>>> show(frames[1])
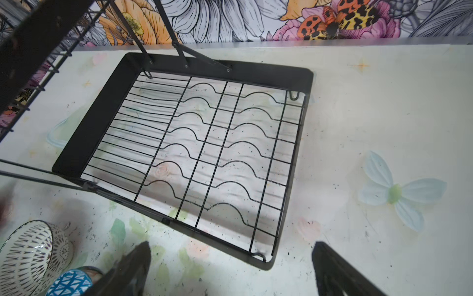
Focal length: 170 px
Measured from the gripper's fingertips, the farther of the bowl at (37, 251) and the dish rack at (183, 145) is the bowl.
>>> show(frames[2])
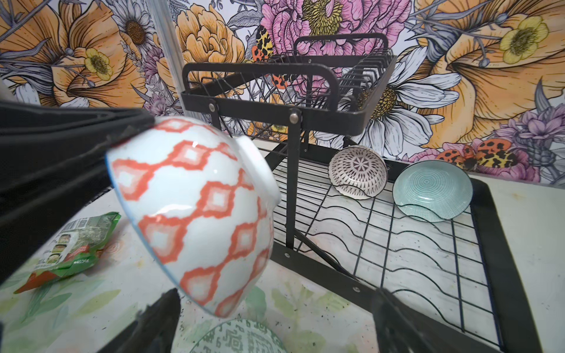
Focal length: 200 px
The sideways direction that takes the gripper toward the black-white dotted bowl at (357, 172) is right.
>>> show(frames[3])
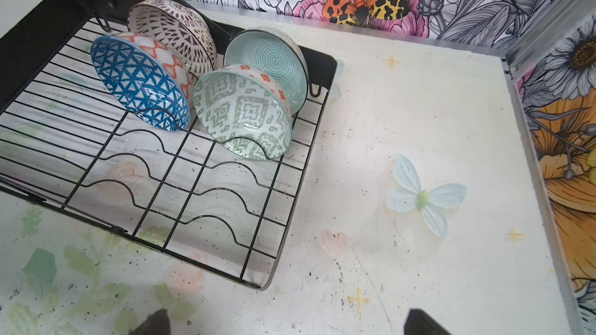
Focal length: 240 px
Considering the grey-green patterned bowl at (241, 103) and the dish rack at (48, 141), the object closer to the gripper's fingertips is the grey-green patterned bowl.
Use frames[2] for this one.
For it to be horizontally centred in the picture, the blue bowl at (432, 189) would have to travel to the left.
